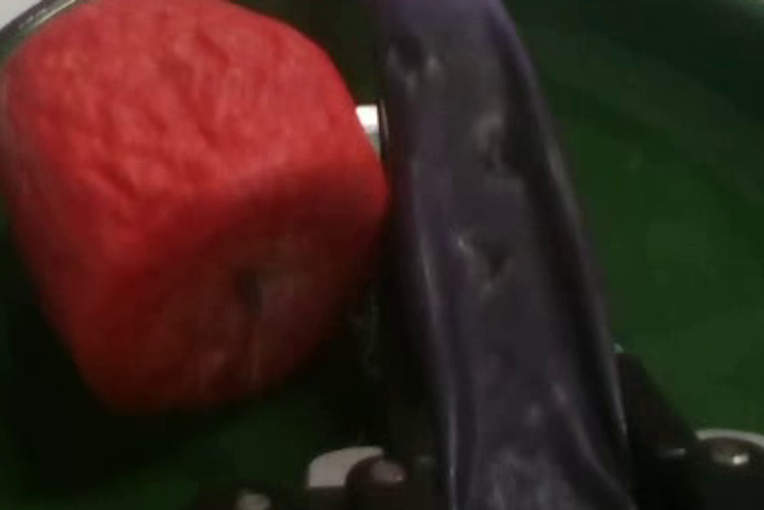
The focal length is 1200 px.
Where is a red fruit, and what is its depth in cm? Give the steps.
Pixel: (189, 167)
Endpoints: (25, 258), (356, 120)
Size in the image = sqrt((356 - 25)^2 + (258 - 120)^2) = 359 px
True size ≈ 6.2 cm
Depth = focal length * true size / size in the image = 1200 * 6.2 / 359 = 20.7 cm
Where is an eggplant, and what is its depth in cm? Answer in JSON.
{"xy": [507, 330], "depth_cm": 16.8}
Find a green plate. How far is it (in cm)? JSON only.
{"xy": [751, 161], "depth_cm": 26.3}
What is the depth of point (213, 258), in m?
0.195
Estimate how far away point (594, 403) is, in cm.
16.2
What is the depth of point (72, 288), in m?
0.194
